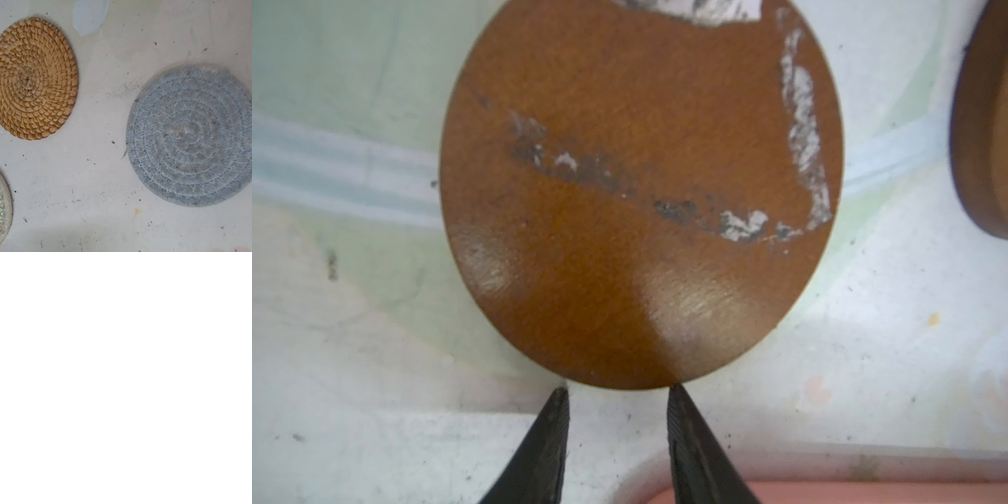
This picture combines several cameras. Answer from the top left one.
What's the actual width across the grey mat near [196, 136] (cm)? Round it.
About 11 cm.
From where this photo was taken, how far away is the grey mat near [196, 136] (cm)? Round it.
About 17 cm.
